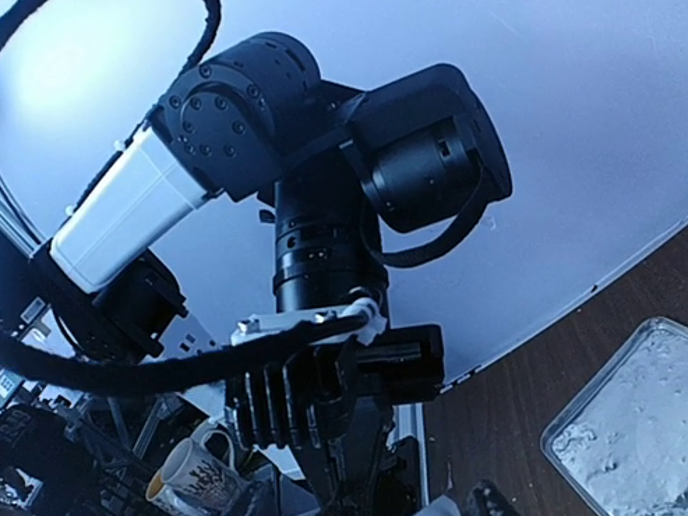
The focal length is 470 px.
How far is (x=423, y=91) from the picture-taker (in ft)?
0.63

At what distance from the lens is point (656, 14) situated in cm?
41.0

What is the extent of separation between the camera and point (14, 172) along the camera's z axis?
57.9 cm

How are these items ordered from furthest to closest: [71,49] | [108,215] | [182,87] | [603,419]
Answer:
1. [71,49]
2. [603,419]
3. [108,215]
4. [182,87]

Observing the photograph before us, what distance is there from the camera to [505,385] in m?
0.53

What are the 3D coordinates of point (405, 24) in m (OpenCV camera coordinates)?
(0.063, -0.244, 0.451)

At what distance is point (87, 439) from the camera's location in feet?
9.35

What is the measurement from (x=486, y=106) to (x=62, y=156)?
54.8 centimetres

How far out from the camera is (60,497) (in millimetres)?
2260

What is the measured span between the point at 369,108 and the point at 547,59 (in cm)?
36.0

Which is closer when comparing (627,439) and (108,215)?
(108,215)

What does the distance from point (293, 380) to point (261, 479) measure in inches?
28.95

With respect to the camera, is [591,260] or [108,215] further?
[591,260]

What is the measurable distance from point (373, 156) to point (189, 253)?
0.46 m

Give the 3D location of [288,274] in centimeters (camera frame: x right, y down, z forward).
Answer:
(-2.7, 0.8, 22.6)

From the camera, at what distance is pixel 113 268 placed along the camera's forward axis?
311 millimetres

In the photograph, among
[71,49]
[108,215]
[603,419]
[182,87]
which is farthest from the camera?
[71,49]

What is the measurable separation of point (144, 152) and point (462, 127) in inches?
6.37

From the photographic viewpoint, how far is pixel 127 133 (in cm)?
53.8

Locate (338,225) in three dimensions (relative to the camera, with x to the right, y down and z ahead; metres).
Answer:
(-0.003, -0.016, 0.228)

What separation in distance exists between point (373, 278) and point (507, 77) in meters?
0.36

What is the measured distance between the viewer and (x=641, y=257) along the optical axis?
53.5cm

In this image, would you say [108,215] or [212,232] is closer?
[108,215]
